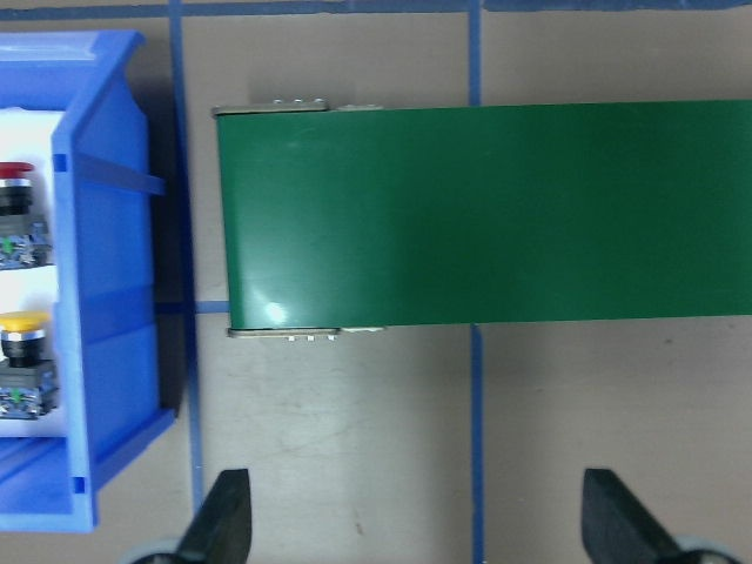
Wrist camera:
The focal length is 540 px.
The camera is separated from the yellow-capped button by 399 millimeters.
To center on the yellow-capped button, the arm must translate left.
